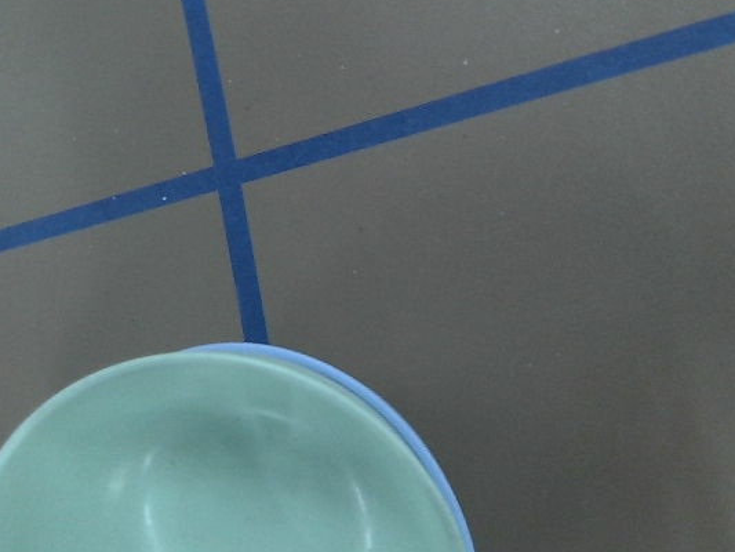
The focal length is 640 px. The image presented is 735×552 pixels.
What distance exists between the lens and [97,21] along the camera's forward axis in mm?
268

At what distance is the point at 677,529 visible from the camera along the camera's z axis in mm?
206

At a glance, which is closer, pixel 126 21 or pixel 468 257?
pixel 468 257

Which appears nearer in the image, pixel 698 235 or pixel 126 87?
pixel 698 235

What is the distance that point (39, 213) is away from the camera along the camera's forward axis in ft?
0.886

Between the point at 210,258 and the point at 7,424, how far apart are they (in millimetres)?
118

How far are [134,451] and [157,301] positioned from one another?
7.0 centimetres

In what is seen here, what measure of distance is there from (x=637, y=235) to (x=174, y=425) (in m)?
0.164

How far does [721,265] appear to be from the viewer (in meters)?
0.207

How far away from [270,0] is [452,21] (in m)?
0.073

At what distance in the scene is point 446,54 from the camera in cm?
23.1

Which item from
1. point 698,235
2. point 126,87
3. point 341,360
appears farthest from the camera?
point 126,87

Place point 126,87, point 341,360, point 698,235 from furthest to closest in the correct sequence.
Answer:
1. point 126,87
2. point 341,360
3. point 698,235

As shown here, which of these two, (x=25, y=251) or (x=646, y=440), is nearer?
(x=646, y=440)

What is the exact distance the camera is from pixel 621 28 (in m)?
0.218

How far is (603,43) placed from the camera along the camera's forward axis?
21.9cm

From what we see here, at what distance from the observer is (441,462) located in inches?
8.83

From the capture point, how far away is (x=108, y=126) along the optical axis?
26.4 centimetres

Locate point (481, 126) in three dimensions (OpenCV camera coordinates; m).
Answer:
(0.041, -0.053, 0.227)

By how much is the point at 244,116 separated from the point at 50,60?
9.9cm

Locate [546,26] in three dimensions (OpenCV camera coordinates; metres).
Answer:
(0.063, -0.087, 0.223)

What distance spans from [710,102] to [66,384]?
26.4cm

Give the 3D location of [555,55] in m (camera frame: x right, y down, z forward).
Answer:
(0.065, -0.076, 0.222)
